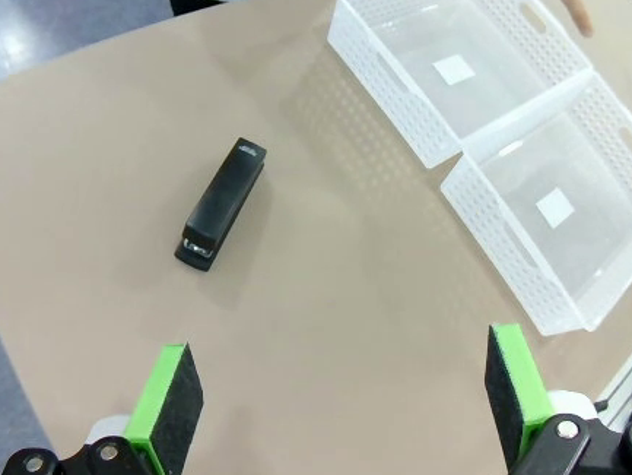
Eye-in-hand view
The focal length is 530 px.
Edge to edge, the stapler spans 32 mm.
